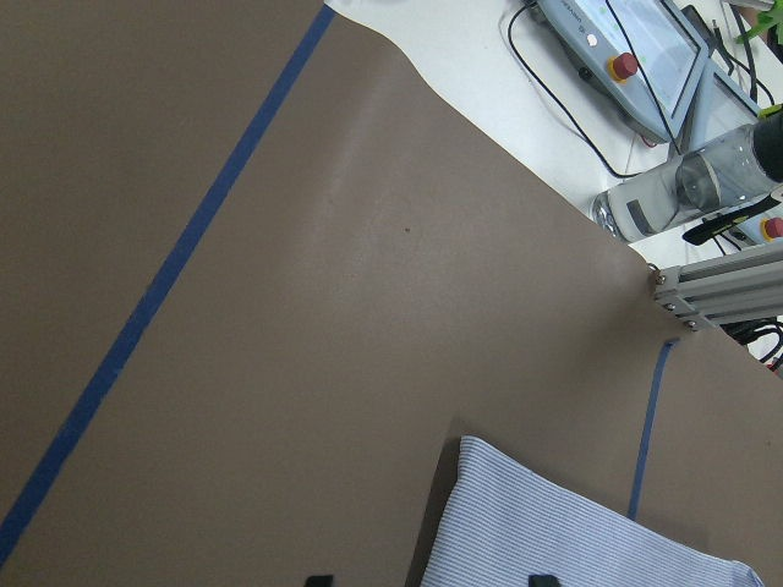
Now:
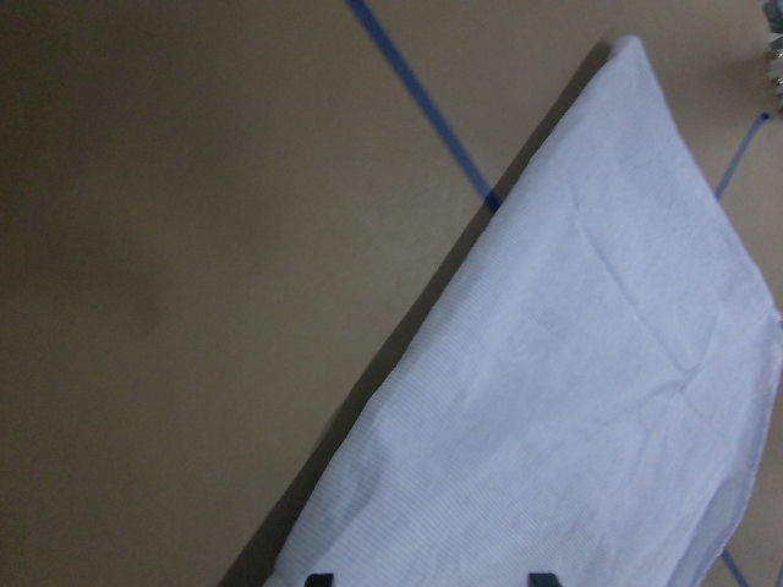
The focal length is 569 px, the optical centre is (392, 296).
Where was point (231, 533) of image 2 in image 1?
out of view
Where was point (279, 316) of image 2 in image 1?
out of view
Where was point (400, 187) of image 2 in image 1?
out of view
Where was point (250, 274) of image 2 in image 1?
out of view
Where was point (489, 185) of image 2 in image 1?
out of view
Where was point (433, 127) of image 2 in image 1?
out of view
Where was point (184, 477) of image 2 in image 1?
out of view
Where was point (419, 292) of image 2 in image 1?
out of view
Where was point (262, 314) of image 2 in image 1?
out of view
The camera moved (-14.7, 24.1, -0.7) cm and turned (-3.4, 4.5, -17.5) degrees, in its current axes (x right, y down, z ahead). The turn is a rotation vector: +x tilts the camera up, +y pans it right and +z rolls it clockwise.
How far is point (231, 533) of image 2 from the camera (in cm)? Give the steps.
Same point in image 1: out of view, so can't triangulate
Depth by eye ~ 25.3 cm
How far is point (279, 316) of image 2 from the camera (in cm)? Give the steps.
Same point in image 1: out of view, so can't triangulate
Depth by eye ~ 26.6 cm
